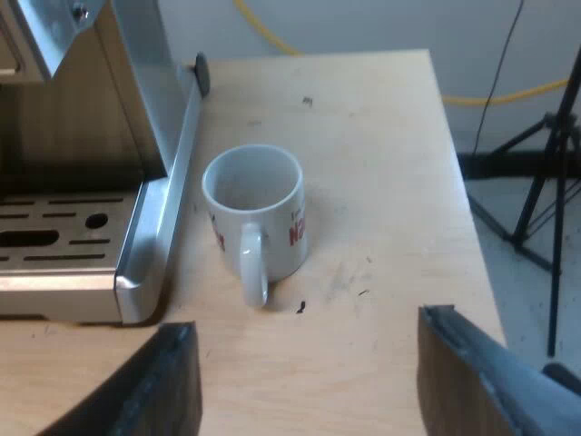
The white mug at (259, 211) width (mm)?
76
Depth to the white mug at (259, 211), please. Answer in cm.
42.5
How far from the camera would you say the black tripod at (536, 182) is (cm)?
127.0
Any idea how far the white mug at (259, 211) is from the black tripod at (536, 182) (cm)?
102.3
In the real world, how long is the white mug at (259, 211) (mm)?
121
